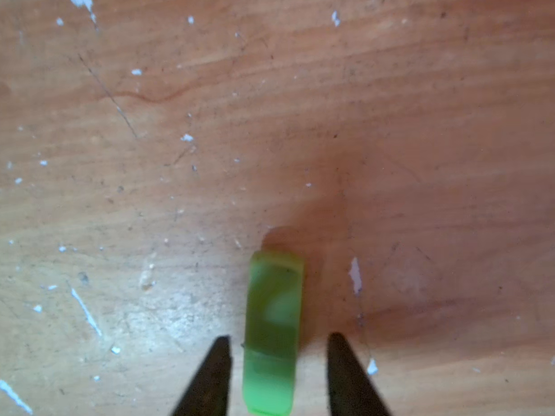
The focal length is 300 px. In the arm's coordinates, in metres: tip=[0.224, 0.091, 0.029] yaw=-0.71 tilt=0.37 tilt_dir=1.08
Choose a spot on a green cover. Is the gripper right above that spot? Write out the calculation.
Green cover: pixel (273, 314)
Spot straight below the gripper: (285, 335)
Offset right in the picture ~ -0.004 m
Offset up in the picture ~ 0.007 m
Picture right, in the arm's axes = (cos(yaw), sin(yaw)) = (cos(-0.71), sin(-0.71)) = (0.758, -0.652)
Picture up, in the arm's axes = (-sin(yaw), cos(yaw)) = (0.652, 0.758)
Move = offset right * picture right + offset up * picture up = -0.004 * (0.758, -0.652) + 0.007 * (0.652, 0.758) = (0.002, 0.008) m
New position = tip + move = (0.224, 0.091) + (0.002, 0.008) = (0.226, 0.099) m
Length of the move = sqrt(0.002**2 + 0.008**2) = 0.008 m
Lined up (within 0.02 m)? 0.008 < 0.02, so yes
